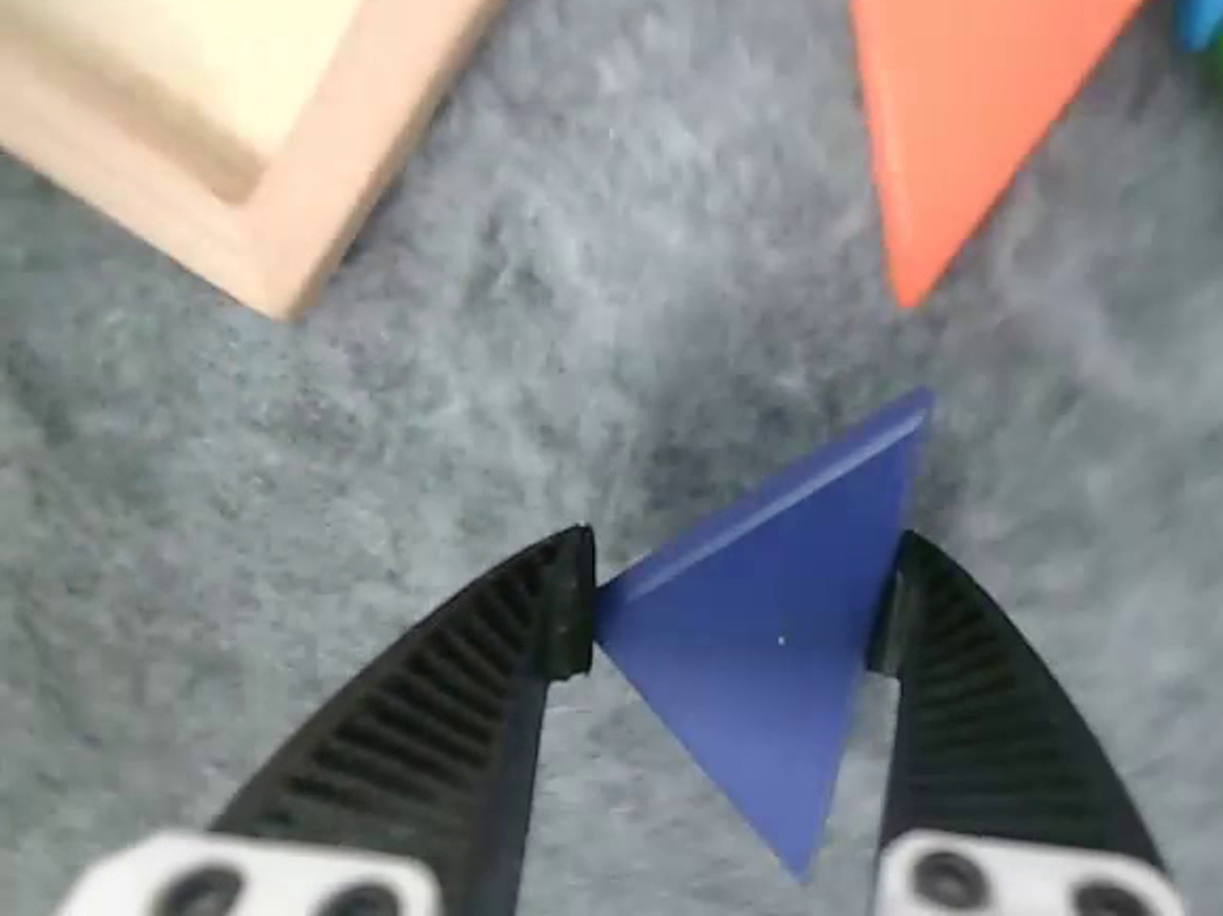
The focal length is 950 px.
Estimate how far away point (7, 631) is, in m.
0.14
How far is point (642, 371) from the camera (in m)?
0.12
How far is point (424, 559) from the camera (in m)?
0.13
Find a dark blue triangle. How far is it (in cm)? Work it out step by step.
Pixel: (773, 633)
Edge pixels: (629, 568), (873, 637)
Apparent size = √((873 - 629)² + (637 - 568)²) = 254 px
Actual size ≈ 3.1 cm
Depth = focal length × actual size / apparent size = 950 × 3.1 / 254 = 11.6 cm
